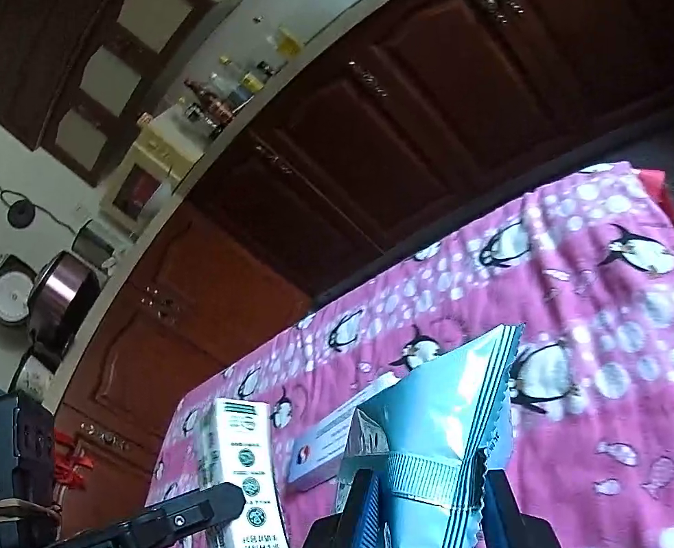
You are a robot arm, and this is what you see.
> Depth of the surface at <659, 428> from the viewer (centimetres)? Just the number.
14.9
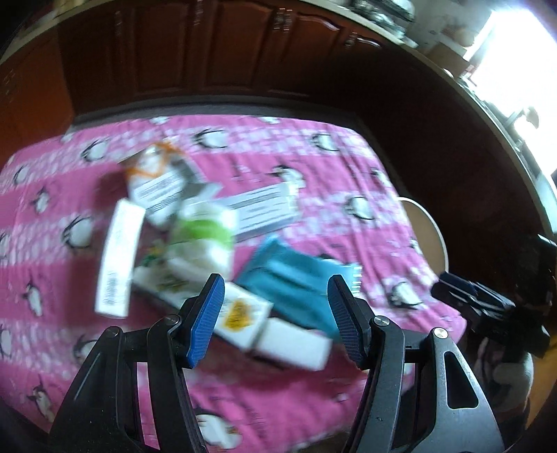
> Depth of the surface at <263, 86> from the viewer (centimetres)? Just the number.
108.6
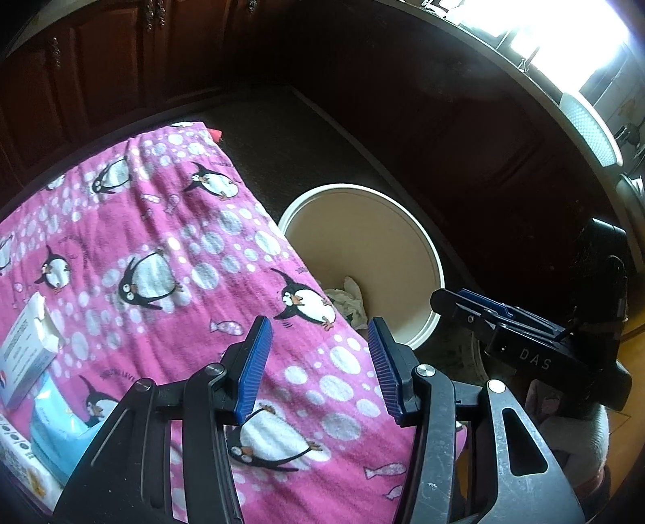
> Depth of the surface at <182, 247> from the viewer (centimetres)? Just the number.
17.9
